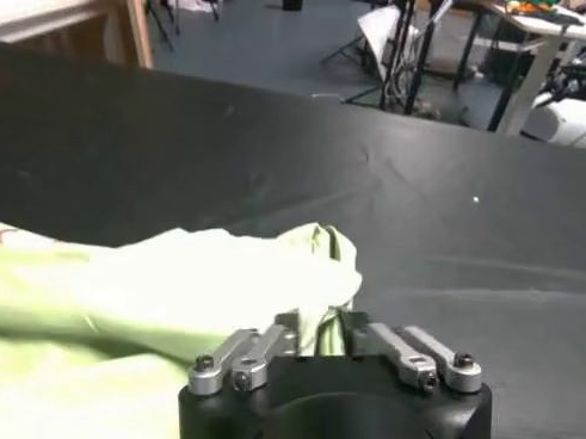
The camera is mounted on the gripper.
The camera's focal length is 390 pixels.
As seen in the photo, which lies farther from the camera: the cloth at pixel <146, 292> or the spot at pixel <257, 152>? That's the spot at pixel <257, 152>.
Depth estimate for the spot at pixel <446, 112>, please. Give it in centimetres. The depth is 269.1 centimetres.
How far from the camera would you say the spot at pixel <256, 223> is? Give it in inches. The camera is 14.3 inches from the spot at pixel <256, 223>.
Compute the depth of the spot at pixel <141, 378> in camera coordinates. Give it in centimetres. The camera is 24.3 centimetres from the spot at pixel <141, 378>.
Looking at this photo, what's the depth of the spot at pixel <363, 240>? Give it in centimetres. About 35.8 centimetres from the camera.
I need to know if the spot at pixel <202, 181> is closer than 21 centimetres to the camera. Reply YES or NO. NO.
